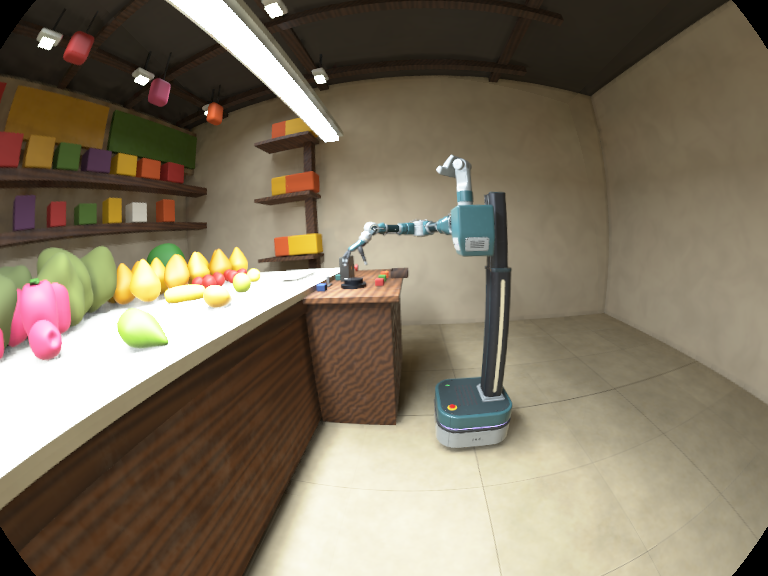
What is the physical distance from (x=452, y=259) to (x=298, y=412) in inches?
96.47

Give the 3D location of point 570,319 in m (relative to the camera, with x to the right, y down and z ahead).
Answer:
(2.429, 0.410, 2.959)

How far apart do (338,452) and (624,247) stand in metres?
3.812

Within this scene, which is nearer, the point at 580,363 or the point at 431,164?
the point at 580,363

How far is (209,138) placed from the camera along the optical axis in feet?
10.175

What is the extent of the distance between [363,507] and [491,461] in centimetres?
65.4

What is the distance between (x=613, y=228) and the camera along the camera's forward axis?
269.2 cm

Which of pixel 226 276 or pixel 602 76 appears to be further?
pixel 602 76

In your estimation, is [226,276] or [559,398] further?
[226,276]

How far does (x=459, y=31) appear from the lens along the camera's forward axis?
1.769m

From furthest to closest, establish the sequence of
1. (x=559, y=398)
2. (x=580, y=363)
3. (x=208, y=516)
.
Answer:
(x=580, y=363), (x=559, y=398), (x=208, y=516)

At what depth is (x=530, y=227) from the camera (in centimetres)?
294.6

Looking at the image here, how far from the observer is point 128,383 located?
35.8 cm

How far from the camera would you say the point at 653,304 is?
6.565 ft

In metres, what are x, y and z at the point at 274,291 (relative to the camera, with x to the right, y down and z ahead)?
(-0.564, 0.018, 1.328)

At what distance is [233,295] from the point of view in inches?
50.32

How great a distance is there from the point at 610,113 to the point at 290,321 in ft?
14.138

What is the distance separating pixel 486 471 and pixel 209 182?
4.478m

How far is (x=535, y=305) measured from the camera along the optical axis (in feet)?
10.219

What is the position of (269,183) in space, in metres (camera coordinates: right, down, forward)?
(-1.492, -1.361, 3.158)

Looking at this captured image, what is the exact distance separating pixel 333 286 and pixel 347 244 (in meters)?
1.679

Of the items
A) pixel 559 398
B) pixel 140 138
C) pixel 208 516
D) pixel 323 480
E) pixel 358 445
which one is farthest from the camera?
pixel 140 138

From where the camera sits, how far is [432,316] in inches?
128.90
